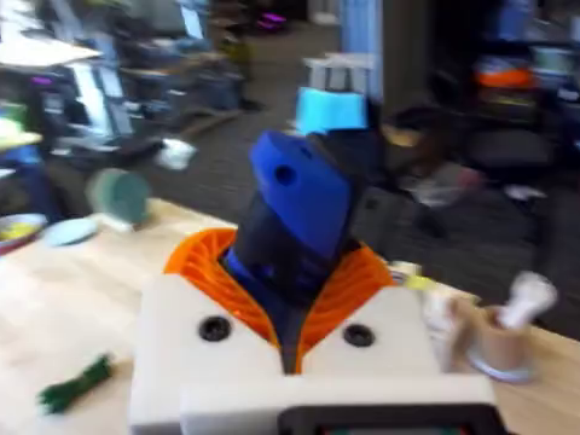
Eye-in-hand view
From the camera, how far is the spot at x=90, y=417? The spot at x=90, y=417 appears at a camera distance of 56.0 centimeters.
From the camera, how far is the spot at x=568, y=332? The spot at x=568, y=332 appears at a camera distance of 179.3 centimeters.
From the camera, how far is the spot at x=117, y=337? The spot at x=117, y=337 appears at a camera distance of 68.6 centimeters.
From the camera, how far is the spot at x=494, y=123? The spot at x=494, y=123 appears at a camera distance of 274.1 centimeters.
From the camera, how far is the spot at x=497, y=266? The spot at x=497, y=266 appears at a camera distance of 221.5 centimeters.
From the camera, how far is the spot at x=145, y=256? The spot at x=145, y=256 appears at a camera distance of 88.8 centimeters.
